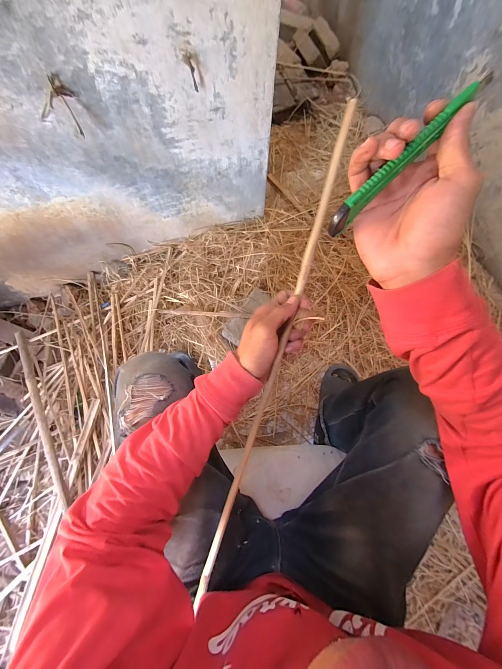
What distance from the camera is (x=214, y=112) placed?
599mm

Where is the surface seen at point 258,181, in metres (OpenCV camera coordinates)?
(0.024, -0.489, 0.829)

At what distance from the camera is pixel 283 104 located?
3.795 feet

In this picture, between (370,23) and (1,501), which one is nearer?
(1,501)

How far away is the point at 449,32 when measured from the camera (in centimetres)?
83.7

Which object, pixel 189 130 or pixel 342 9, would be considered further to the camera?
pixel 342 9

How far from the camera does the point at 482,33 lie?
0.770 metres

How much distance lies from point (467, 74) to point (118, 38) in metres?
1.053

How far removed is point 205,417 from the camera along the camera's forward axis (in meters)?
0.307

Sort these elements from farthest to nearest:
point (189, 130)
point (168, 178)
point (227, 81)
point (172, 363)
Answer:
point (168, 178) > point (189, 130) > point (227, 81) > point (172, 363)

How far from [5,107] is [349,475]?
33.69 inches

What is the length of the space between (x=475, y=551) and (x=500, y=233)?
3.422ft

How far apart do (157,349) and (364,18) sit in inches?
64.04

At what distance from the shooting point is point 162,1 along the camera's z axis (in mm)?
420

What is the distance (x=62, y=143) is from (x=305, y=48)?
1379 millimetres

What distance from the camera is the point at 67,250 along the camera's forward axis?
811 millimetres

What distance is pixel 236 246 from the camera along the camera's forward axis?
3.149 ft

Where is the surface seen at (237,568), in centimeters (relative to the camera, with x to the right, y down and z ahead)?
(-2.1, 37.2, 41.1)

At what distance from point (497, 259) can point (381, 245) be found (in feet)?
3.409

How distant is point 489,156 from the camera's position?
84.6cm

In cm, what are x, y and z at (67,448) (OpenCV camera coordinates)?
(-56.1, 34.7, 79.0)

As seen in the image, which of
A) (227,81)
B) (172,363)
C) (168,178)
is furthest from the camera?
(168,178)

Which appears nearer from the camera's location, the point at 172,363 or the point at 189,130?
the point at 172,363
